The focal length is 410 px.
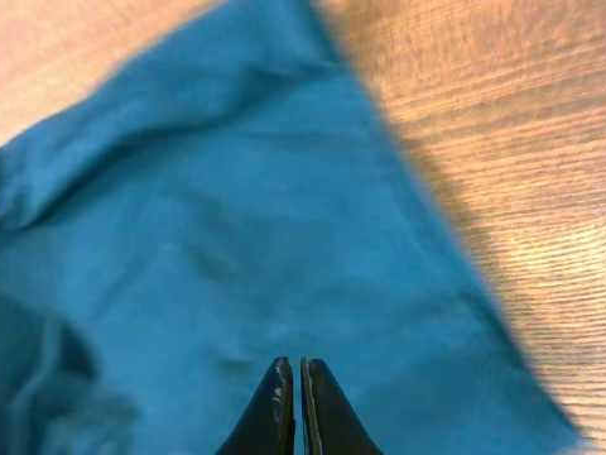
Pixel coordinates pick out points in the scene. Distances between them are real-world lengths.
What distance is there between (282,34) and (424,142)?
9.7 cm

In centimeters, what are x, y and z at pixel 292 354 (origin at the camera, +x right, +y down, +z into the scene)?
(-0.5, 6.4, 20.5)

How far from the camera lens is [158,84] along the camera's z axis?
24.0 centimetres

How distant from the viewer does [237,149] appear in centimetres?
22.8

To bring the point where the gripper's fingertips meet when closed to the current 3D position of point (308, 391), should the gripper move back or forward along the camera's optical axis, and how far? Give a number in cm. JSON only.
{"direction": "back", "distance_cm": 2.1}

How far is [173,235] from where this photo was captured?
24.0cm

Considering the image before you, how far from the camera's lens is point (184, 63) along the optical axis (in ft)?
0.774

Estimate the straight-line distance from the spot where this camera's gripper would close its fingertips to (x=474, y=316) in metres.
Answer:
0.109

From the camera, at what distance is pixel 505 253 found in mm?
173

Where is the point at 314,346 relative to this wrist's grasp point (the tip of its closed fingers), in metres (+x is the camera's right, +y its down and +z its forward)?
(0.006, 0.024, 0.107)

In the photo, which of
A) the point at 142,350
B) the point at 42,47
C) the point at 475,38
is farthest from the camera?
the point at 42,47

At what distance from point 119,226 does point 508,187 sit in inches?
8.70

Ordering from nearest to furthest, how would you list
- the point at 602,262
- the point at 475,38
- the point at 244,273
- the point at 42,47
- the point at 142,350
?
the point at 602,262
the point at 475,38
the point at 244,273
the point at 142,350
the point at 42,47

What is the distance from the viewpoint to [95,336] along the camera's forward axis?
25.6 cm

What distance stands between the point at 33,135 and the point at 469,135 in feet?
0.909

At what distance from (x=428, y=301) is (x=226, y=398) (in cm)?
11.8

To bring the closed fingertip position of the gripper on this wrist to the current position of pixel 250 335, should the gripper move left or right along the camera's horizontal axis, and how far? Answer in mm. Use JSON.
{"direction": "left", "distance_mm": 28}

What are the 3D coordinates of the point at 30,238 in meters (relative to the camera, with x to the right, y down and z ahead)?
(-0.190, 0.007, 0.284)

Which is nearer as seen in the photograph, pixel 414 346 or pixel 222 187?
pixel 414 346

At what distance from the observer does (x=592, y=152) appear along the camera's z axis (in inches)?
6.45

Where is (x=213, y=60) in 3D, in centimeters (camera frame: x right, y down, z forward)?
(-5.0, -9.4, 23.0)

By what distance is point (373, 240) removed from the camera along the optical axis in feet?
0.641

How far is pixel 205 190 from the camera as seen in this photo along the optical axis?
0.234m

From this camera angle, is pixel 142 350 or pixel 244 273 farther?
pixel 142 350

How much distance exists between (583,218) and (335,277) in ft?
0.356

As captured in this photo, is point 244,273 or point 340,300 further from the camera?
point 244,273

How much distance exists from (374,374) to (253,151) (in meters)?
0.130
